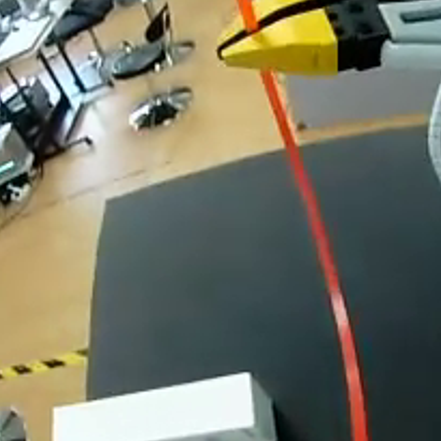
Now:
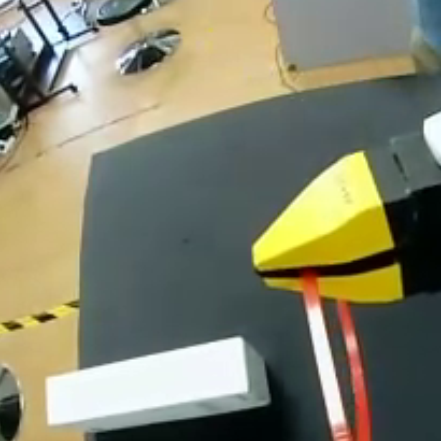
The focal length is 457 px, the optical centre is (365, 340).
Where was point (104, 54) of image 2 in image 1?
[118, 109]
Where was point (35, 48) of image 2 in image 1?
[52, 99]
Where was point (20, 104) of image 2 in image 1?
[36, 153]
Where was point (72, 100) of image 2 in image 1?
[86, 152]
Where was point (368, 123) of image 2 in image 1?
[374, 172]
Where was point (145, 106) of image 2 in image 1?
[157, 161]
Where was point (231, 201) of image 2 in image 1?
[241, 246]
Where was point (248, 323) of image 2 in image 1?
[255, 364]
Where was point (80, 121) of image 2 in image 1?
[94, 174]
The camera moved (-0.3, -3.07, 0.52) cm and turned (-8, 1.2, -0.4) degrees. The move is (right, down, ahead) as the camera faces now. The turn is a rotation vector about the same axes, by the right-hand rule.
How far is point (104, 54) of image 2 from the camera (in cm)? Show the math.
Match in image 1: (118, 109)
Lens distortion: too large to triangulate
Estimated depth: about 190.0 cm
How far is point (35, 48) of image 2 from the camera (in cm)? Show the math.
Match in image 1: (52, 99)
Lens distortion: too large to triangulate
Estimated depth: about 185.4 cm
